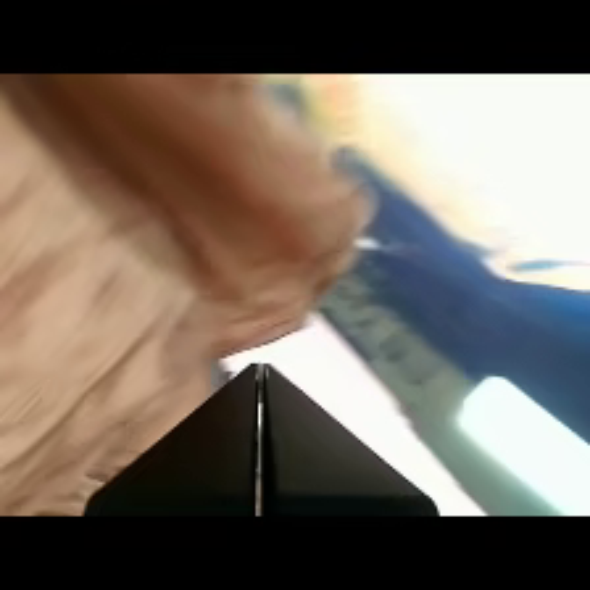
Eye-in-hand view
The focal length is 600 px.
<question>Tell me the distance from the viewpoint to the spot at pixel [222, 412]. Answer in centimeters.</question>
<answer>Maybe 13 centimeters.</answer>
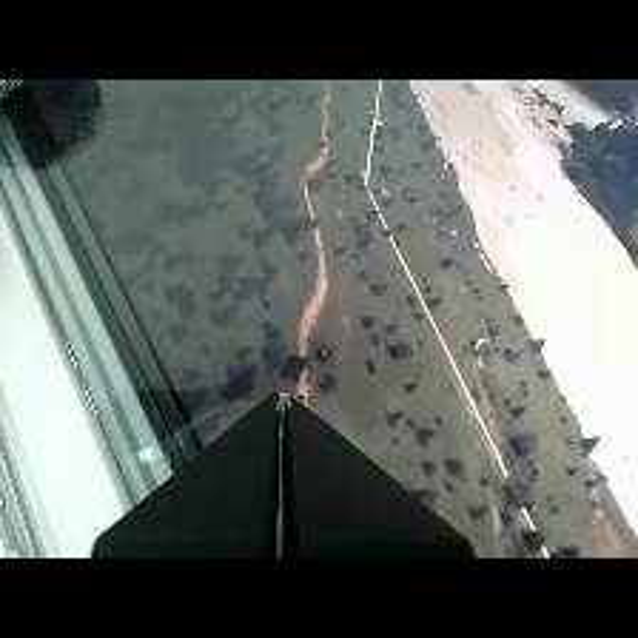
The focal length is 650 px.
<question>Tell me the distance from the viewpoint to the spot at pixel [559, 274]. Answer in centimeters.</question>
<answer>Maybe 42 centimeters.</answer>
